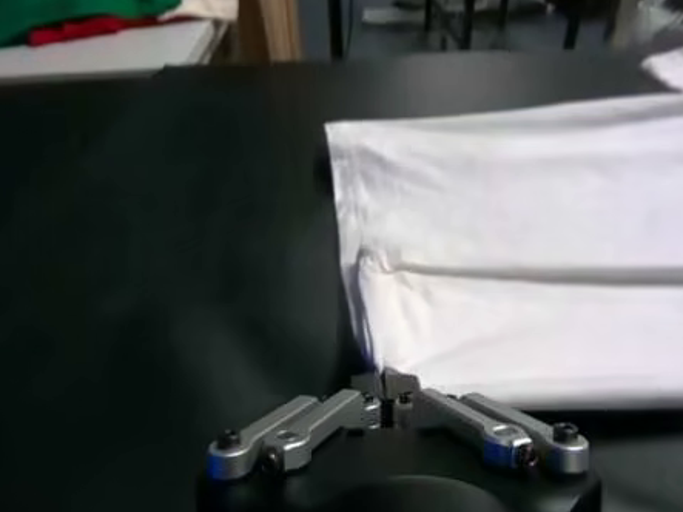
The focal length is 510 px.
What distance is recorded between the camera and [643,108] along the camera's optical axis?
1.454 feet

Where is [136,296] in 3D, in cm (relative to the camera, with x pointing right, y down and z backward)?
(-12.7, 2.5, -31.9)

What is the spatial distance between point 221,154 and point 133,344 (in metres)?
0.217

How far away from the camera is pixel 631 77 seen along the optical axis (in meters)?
0.534

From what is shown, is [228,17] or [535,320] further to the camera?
[228,17]

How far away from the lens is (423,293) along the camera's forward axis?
29.0cm

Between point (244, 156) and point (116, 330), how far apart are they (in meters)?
0.205

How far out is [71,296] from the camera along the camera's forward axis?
0.322m

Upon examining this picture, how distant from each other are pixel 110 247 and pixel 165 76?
323 millimetres

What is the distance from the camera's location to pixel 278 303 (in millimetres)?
308

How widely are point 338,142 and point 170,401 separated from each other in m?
0.255

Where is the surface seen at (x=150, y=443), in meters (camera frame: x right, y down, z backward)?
(-0.090, 0.089, -0.242)

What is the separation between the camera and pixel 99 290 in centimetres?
32.6

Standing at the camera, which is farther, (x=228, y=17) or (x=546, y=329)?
(x=228, y=17)

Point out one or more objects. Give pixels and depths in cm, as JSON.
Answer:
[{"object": "black table", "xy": [100, 284], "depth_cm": 33.0}]

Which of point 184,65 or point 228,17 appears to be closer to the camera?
point 184,65

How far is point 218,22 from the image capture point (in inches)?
32.82

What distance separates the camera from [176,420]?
250mm
